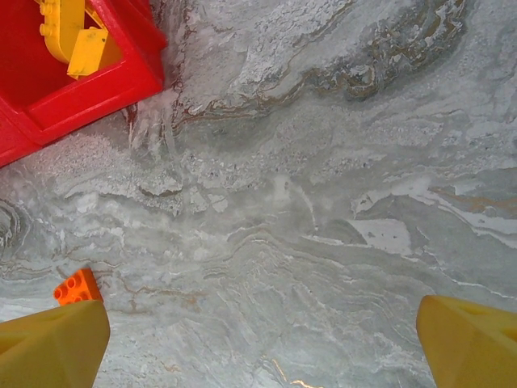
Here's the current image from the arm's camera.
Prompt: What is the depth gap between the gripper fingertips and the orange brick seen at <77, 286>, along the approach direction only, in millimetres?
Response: That'd be 120 millimetres.

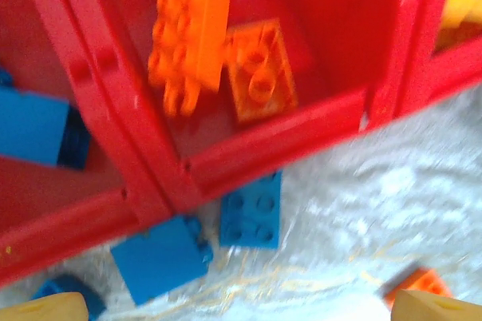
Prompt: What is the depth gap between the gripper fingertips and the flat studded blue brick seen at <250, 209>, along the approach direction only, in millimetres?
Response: That'd be 77 millimetres.

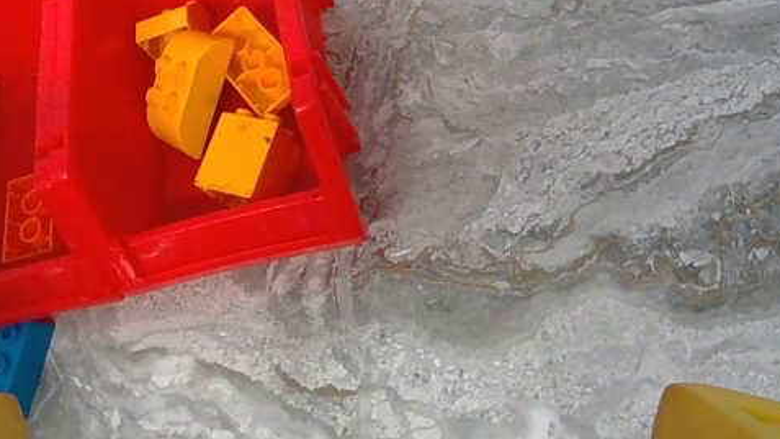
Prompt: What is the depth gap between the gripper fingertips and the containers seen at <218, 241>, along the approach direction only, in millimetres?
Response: That'd be 170 millimetres.

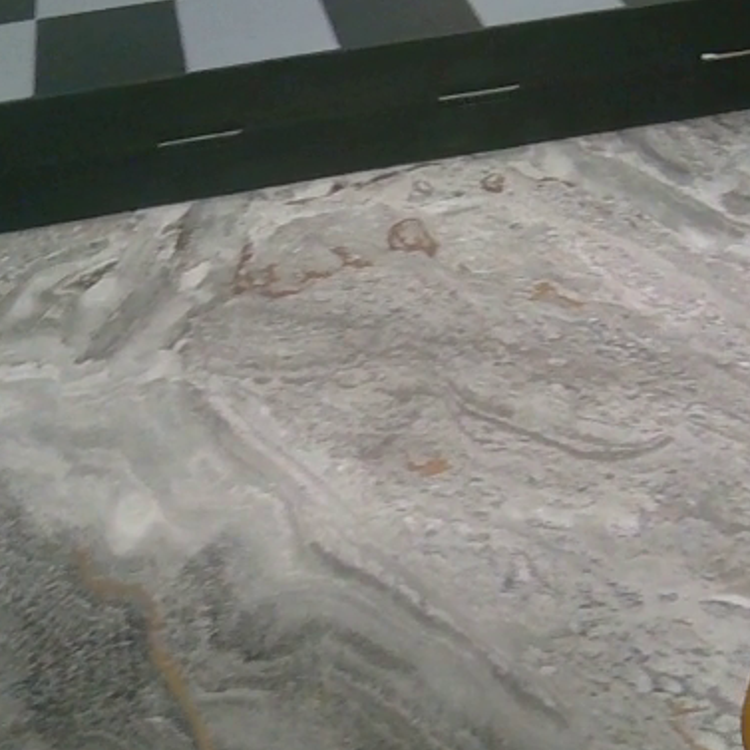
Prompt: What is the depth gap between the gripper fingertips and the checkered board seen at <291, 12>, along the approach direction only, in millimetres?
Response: That'd be 173 millimetres.

